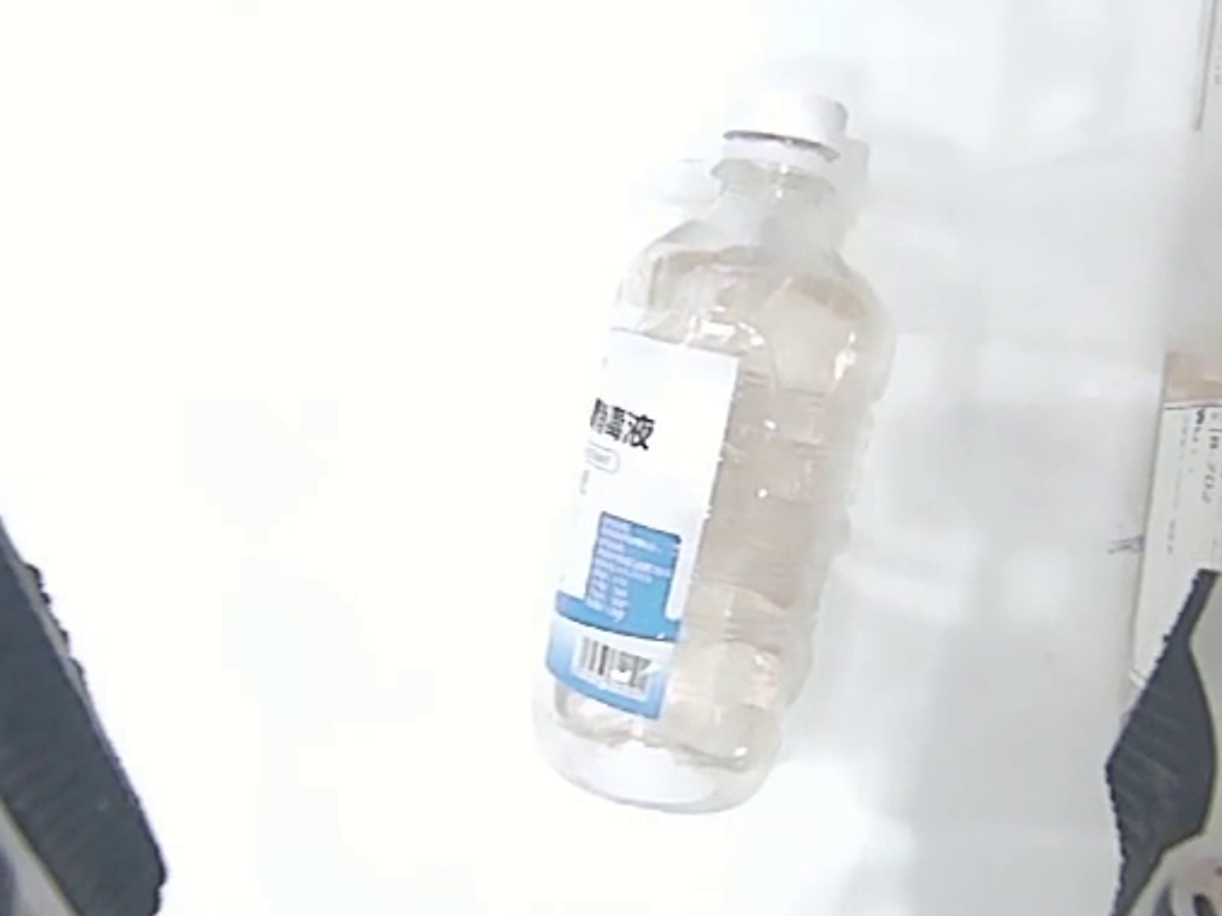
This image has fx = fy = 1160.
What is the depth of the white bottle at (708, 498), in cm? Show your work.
Actual size ≈ 18.8 cm
Edges: (629, 802), (814, 95)
Size in pixels = √((814 - 629)² + (802 - 95)²) = 731 px
Distance from the camera = focal length · actual size / size in pixels = 1160 · 18.8 / 731 = 29.8 cm
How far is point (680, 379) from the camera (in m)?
0.27
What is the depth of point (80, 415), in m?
0.37
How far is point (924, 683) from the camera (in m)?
0.34
